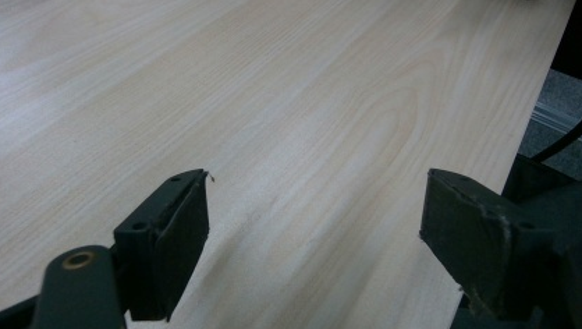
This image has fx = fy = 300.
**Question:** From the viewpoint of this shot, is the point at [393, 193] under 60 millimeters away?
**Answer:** no

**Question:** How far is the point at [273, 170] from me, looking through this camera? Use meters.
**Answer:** 0.138 meters

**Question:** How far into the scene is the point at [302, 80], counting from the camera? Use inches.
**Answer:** 6.7 inches

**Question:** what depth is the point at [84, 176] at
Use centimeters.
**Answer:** 13.1 centimeters

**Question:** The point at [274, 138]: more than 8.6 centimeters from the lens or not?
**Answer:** yes

